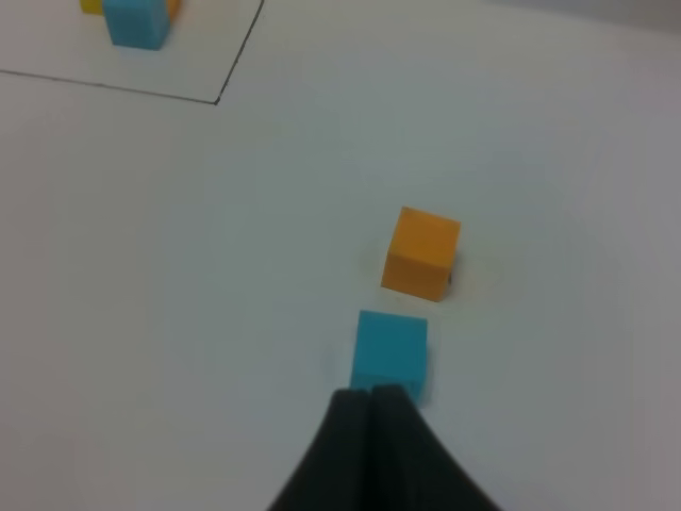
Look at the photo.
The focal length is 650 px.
How far apart are the point at [161, 52] and the point at [551, 411] in real space, point to point? about 41.8 cm
How far apart are the point at [508, 483] and the point at [664, 490] in real space, point to point? about 8.8 cm
How far apart are the point at [520, 194] and the point at [634, 113] in real space, point to point? about 15.5 cm
Find out if the point at [520, 194] is farther than 30 cm from the camera
(yes/no) yes
